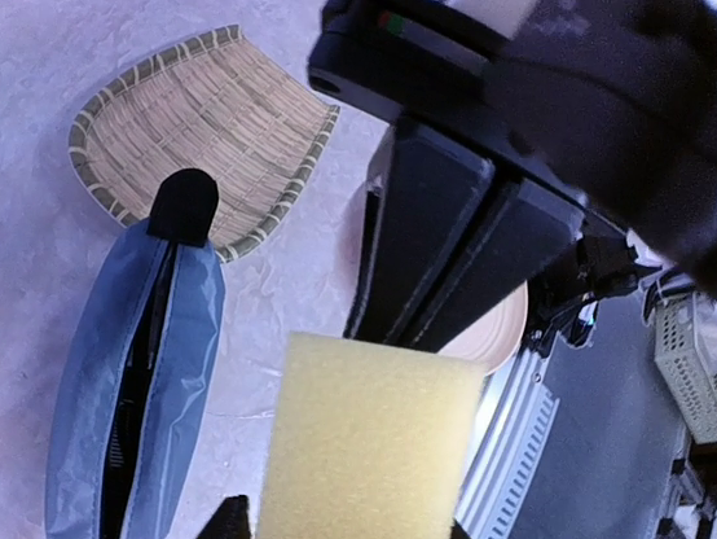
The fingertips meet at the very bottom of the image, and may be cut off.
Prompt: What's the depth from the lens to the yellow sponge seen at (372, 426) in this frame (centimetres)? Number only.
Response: 6.5

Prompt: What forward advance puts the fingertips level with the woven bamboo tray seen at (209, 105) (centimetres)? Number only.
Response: 31.7

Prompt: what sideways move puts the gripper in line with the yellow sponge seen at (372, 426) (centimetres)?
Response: right: 0.6

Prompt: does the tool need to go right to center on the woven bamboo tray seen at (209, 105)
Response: no

